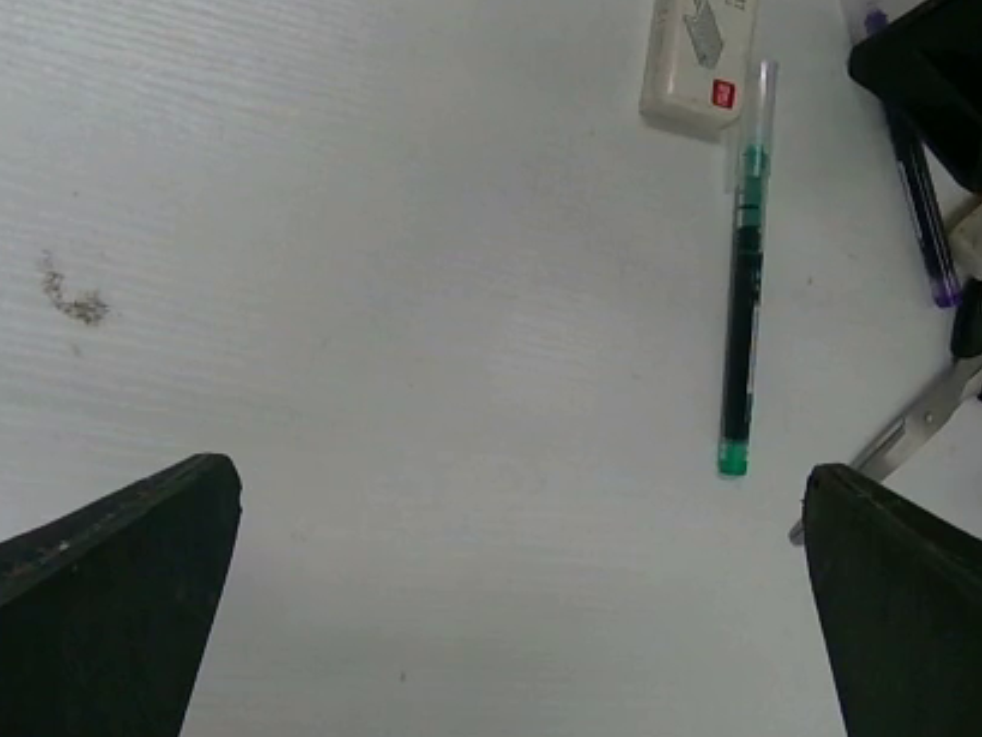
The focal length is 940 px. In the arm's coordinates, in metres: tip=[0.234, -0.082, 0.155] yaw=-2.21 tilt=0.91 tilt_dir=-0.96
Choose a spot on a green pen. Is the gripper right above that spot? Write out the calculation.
Green pen: pixel (764, 90)
Spot straight below the gripper: (354, 407)
Error right in the picture ≈ 0.135 m
Error up in the picture ≈ 0.104 m
Picture right, in the arm's axes = (cos(yaw), sin(yaw)) = (cos(-2.21), sin(-2.21)) = (-0.597, -0.803)
Picture up, in the arm's axes = (-sin(yaw), cos(yaw)) = (0.803, -0.597)
Move = error right × picture right + error up × picture up = 0.135 × (-0.597, -0.803) + 0.104 × (0.803, -0.597) = (0.003, -0.170) m
New position = tip + move = (0.234, -0.082) + (0.003, -0.170) = (0.237, -0.252) m
Distance to move = √(0.003² + (-0.170)²) = 0.170 m
Lined up (within 0.02 m)? 0.170 ≥ 0.02, so no
